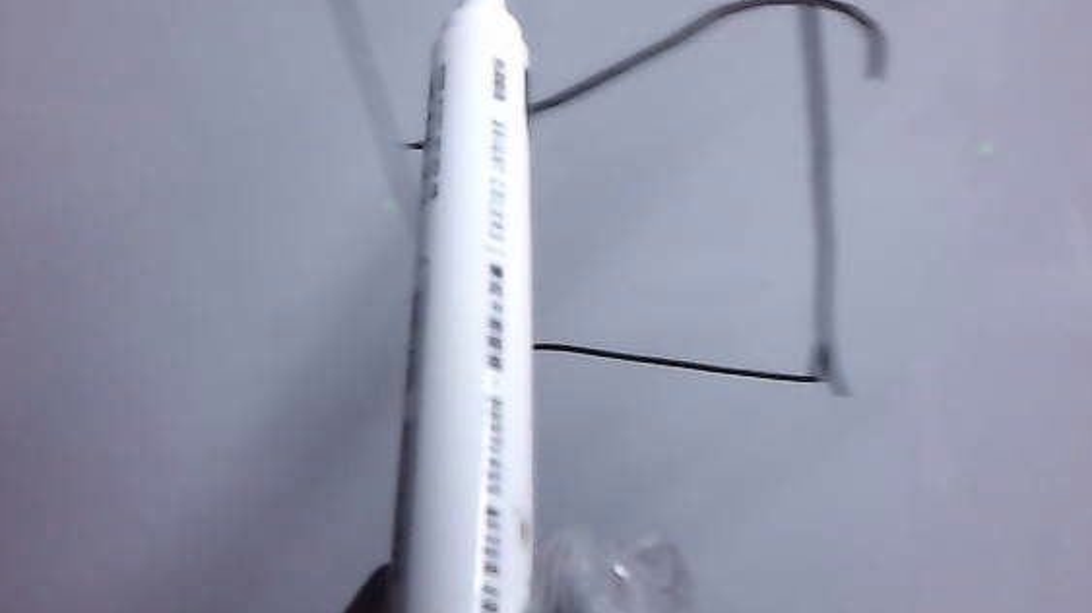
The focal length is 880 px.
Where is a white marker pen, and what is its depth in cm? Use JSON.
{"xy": [462, 536], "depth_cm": 8.9}
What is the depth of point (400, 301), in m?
0.290
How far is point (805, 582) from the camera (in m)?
0.303
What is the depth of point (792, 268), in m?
0.243
